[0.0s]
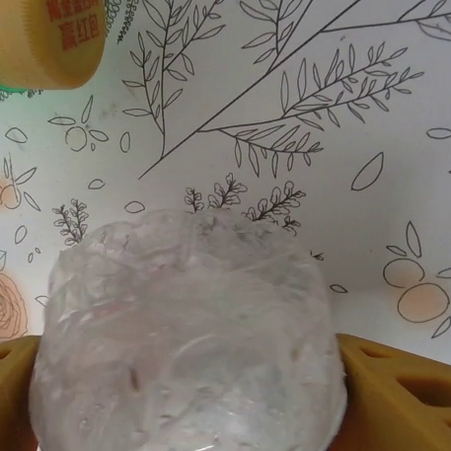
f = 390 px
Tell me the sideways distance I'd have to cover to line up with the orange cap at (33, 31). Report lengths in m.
0.03 m left
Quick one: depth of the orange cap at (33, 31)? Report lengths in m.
0.07 m
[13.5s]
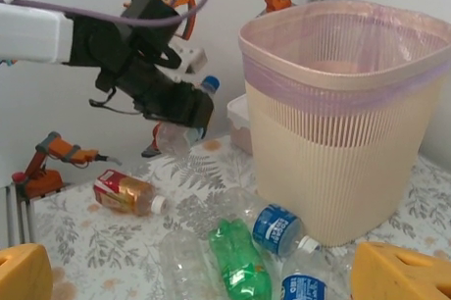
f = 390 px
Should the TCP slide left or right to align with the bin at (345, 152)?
right
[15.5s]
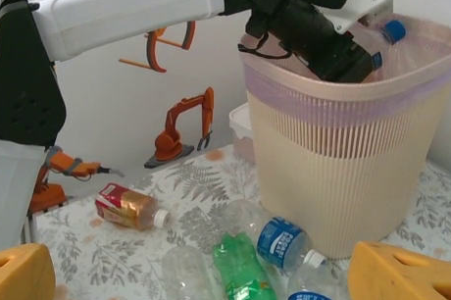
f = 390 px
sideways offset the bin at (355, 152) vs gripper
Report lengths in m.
0.18 m right
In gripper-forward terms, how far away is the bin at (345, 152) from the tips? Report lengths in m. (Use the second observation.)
0.34 m
